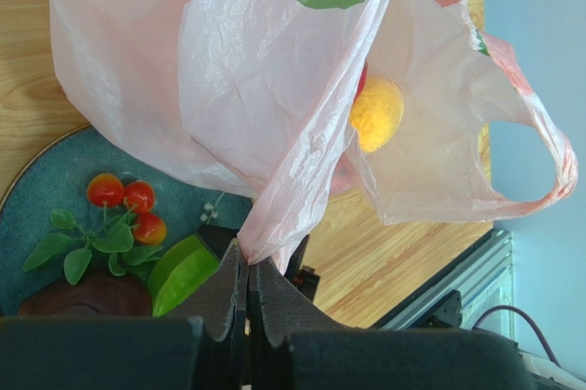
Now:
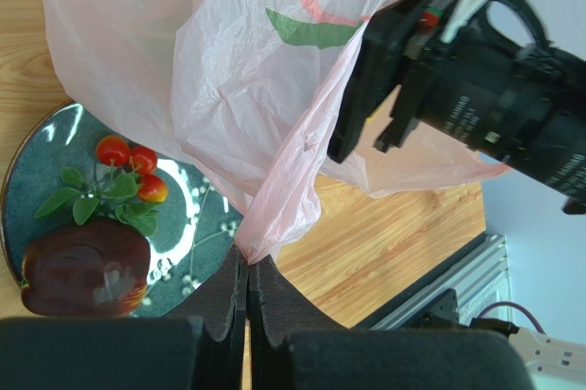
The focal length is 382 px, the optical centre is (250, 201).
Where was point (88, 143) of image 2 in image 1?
[80, 181]
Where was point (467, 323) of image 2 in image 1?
[469, 327]
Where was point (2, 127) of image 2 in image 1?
out of view
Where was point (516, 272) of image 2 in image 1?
[520, 268]
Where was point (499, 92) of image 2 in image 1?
moved
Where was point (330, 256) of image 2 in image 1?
[335, 270]
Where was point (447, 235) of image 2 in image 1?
[454, 236]
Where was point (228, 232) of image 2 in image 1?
hidden
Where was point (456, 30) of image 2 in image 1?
moved
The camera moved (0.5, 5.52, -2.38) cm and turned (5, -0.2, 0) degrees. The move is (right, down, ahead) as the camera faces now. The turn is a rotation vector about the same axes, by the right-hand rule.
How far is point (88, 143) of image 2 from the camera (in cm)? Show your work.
Same point in image 1: (80, 181)
Lens distortion: small
With the camera's turn undone = (80, 181) rotated by (-5, 0.2, 0) degrees = (82, 214)
Parallax in y = 214 - 143 = 71 px
Pixels from centre = 214 - 201 = 13 px
Depth = (focal length × move down - pixels from centre × move ahead) / parallax = (382 × 5.52 - 13 × (-2.38)) / 71 = (2108.64 - (-30.94)) / 71 = 2139.58 / 71 = 30.1 cm
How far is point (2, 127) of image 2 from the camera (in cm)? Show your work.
Same point in image 1: out of view, so can't triangulate
Depth by eye ≈ 28.0 cm
